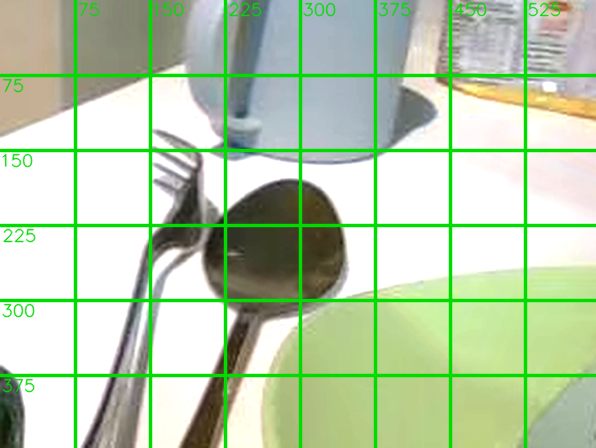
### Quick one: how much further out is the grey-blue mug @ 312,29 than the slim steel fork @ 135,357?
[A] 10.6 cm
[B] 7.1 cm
[A]

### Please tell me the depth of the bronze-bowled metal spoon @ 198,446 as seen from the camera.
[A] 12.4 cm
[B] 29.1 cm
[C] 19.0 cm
[C]

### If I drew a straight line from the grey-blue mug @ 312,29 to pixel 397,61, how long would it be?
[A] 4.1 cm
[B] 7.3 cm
[A]

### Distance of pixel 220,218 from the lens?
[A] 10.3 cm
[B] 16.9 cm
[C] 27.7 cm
[C]

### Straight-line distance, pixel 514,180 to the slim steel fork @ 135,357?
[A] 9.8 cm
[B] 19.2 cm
[B]

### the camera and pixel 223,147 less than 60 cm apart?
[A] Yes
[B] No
[A]

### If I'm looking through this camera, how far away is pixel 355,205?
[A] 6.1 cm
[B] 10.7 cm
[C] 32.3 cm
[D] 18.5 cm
[C]

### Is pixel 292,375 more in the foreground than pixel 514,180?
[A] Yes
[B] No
[A]

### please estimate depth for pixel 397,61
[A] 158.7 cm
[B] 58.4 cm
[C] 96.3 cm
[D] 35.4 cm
[D]

